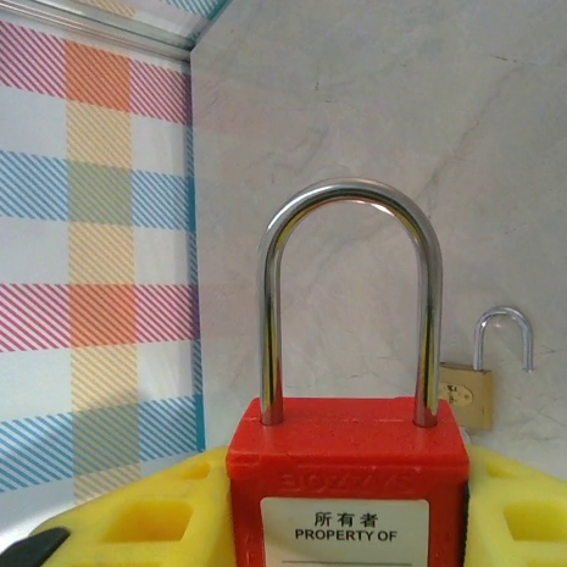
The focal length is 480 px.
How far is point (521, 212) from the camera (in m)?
0.305
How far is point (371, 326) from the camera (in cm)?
41.5
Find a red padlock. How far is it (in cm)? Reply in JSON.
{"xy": [348, 488], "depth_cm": 7.6}
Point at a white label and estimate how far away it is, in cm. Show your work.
Pixel: (321, 542)
Edge pixels: (265, 541), (427, 541)
Apparent size = 427 - 265 = 162 px
True size: about 2.7 cm
Depth = focal length * true size / apparent size = 480 * 2.7 / 162 = 8.0 cm
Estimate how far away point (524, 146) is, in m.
0.303
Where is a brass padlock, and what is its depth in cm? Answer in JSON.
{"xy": [463, 384], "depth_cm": 32.1}
